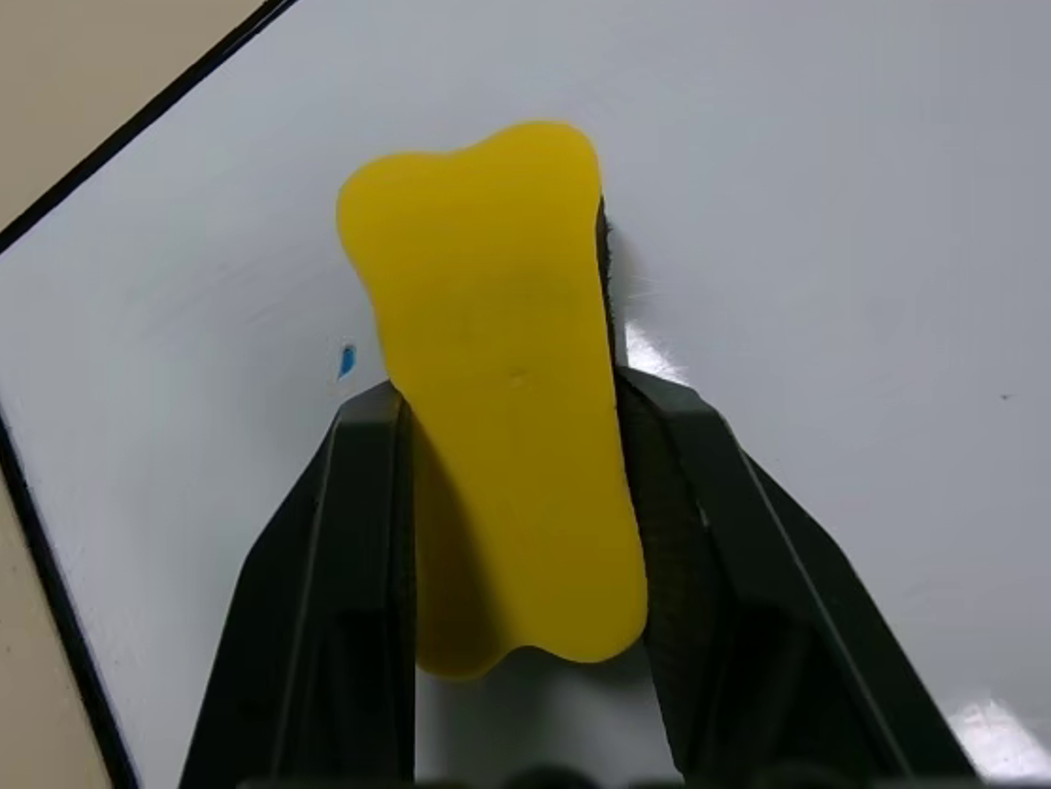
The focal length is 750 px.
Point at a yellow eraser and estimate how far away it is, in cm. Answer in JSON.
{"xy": [470, 242], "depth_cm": 9.2}
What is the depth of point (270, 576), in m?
0.066
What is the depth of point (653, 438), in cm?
8.2
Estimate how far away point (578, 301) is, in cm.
8.8
